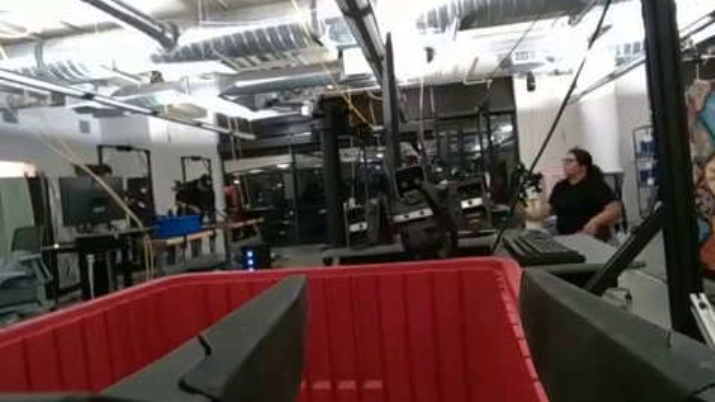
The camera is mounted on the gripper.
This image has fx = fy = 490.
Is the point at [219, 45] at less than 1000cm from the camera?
Yes.
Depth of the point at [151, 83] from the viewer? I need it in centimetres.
About 602cm.
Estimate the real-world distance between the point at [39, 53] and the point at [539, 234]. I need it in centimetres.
543cm
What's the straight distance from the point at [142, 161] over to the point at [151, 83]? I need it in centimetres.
97cm
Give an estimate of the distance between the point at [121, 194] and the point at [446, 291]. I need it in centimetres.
It comes to 521cm.
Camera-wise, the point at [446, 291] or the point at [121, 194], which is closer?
The point at [446, 291] is closer to the camera.
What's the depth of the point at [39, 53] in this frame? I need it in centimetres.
The depth is 505cm.
